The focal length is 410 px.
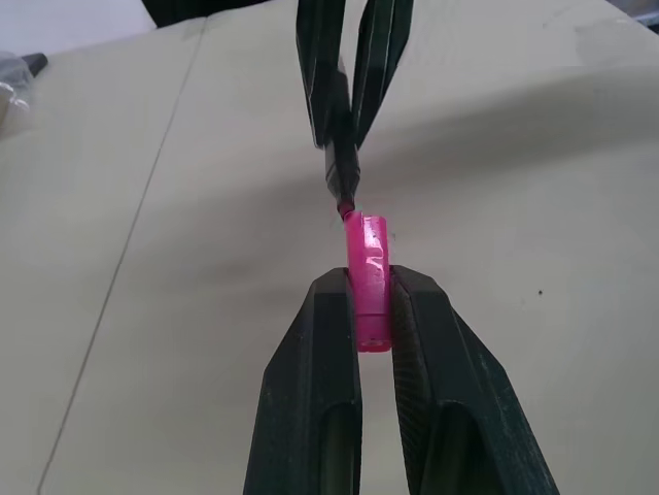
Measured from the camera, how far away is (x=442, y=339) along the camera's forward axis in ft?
0.22

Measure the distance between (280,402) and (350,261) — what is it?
1.70 inches

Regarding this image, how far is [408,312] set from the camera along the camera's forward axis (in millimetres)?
75

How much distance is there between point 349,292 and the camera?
0.08 m

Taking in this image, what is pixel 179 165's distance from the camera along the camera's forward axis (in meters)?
0.31

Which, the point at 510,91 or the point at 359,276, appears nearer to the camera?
the point at 359,276

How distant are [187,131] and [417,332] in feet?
1.07

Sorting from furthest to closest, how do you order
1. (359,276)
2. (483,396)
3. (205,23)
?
(205,23), (359,276), (483,396)

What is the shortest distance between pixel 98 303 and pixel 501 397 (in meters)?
0.24

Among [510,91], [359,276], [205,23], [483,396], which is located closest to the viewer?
[483,396]

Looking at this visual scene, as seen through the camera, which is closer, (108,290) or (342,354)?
(342,354)

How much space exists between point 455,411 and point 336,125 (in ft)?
0.28

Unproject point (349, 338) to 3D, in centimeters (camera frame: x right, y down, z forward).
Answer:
(0.3, 1.5, 6.8)

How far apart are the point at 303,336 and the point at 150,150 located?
31.9 centimetres

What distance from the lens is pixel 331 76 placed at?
0.12 metres

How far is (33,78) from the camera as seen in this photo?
0.47m

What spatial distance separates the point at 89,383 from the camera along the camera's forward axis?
0.662ft

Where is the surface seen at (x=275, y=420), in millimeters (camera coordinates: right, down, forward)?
(-8, 25, 59)

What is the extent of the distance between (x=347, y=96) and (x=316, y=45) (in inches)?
0.65

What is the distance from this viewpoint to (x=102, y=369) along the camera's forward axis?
205 mm

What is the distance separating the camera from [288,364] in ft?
0.22

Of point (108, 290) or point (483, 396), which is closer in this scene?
point (483, 396)

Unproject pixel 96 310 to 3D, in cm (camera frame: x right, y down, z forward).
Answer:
(-13.9, 3.6, 23.7)
